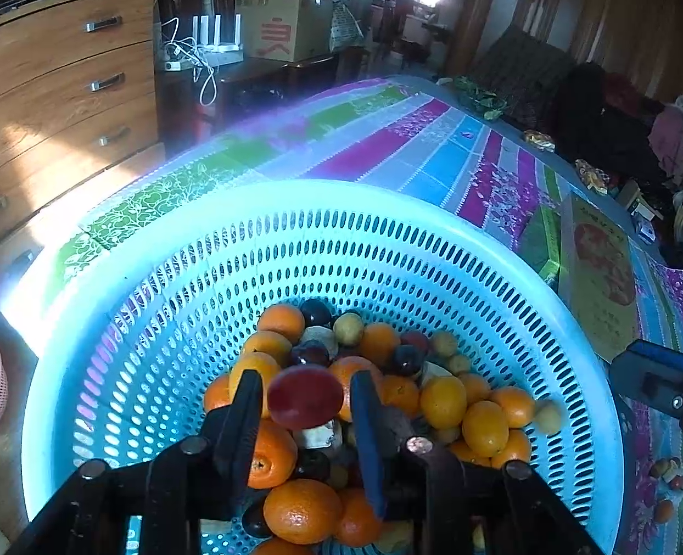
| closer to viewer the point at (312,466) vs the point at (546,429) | the point at (312,466) |
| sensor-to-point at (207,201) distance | 191 mm |
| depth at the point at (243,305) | 238 mm |
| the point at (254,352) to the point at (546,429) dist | 213 mm |
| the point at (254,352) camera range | 182 mm |
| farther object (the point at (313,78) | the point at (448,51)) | the point at (448,51) |
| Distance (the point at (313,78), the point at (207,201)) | 1526 mm |
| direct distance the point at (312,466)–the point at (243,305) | 126 mm |
